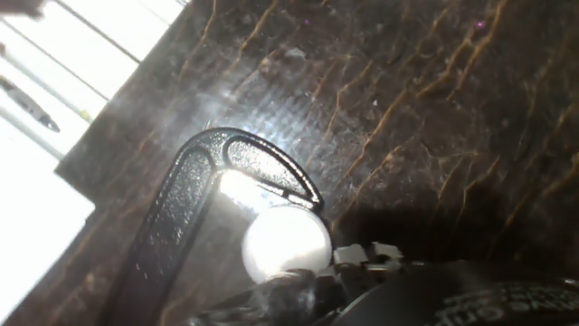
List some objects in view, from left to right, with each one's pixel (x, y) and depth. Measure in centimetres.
- black pen: [16, 94]; 38.4 cm
- white paper sheet: [41, 214]; 37.8 cm
- black plastic hook: [158, 251]; 36.9 cm

